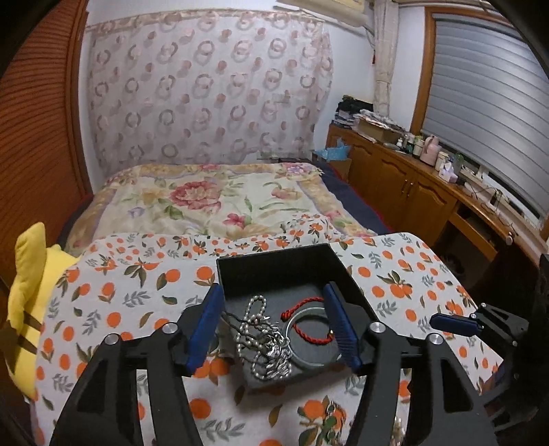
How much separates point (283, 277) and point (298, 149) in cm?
201.8

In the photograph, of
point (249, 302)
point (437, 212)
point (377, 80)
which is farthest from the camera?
point (377, 80)

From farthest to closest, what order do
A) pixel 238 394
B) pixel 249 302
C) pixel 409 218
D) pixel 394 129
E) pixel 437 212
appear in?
pixel 394 129
pixel 409 218
pixel 437 212
pixel 249 302
pixel 238 394

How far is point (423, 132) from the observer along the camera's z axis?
1.384 meters

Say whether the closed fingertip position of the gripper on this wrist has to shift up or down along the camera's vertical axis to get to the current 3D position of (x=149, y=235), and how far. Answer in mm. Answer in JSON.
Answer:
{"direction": "up", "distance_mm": 30}

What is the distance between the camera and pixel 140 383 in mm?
132

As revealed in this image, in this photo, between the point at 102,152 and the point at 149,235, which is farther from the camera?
the point at 102,152

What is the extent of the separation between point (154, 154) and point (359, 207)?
5.742 ft

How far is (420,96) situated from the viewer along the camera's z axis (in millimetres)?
1236

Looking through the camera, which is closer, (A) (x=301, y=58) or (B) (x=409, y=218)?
(B) (x=409, y=218)

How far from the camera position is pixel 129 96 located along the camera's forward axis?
3.910 feet

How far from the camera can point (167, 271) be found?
0.814 ft

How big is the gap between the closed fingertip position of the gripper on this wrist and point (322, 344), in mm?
117

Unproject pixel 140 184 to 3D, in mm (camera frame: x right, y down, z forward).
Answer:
(-697, -260, 925)

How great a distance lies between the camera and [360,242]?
34.8 cm

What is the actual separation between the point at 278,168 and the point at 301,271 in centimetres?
115.0

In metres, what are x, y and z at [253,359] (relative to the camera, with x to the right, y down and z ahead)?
(-0.020, 0.120, 0.175)

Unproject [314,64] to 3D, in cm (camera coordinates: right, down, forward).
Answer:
(38.5, -160.6, 149.8)

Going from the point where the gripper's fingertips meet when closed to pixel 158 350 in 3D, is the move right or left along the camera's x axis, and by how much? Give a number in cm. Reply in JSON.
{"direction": "left", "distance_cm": 4.0}

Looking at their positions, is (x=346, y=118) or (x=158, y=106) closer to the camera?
(x=158, y=106)

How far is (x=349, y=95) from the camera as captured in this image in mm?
1754

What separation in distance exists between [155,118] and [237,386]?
1.978m

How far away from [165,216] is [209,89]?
1340 millimetres

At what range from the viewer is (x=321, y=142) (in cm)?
209.0

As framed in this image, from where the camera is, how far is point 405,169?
1246 mm

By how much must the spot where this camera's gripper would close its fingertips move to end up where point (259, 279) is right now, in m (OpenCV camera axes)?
(-0.016, 0.016, 0.103)

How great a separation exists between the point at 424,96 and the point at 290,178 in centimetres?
153.9
